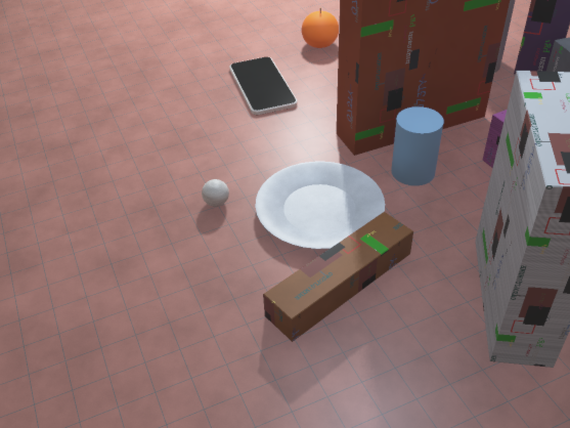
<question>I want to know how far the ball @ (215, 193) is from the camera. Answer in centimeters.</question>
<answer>78.4 centimetres</answer>
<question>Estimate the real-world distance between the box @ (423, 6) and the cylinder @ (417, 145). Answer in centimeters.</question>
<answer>16.3 centimetres</answer>
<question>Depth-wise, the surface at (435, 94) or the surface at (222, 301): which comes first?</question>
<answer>the surface at (222, 301)</answer>
